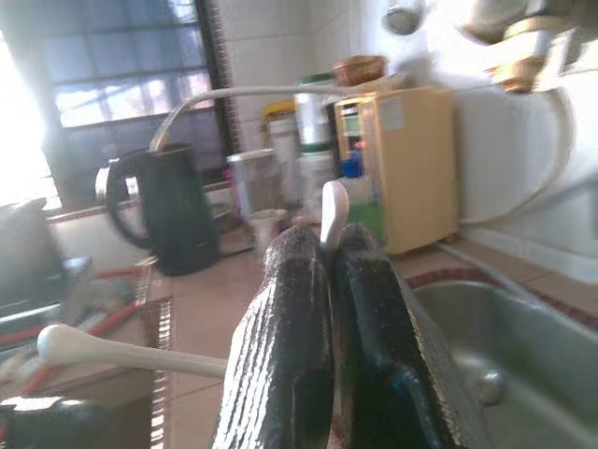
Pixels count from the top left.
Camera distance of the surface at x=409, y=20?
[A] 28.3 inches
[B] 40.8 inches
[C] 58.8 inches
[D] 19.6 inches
A
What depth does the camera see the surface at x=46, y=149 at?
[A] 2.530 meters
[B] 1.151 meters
B
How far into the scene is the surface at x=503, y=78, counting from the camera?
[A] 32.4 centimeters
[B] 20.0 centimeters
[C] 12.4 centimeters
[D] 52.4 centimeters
A
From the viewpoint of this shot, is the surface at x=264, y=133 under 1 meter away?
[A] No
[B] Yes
A
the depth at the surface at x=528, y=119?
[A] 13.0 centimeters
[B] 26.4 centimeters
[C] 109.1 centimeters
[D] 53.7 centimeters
D
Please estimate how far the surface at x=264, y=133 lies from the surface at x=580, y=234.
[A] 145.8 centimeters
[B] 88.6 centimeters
B
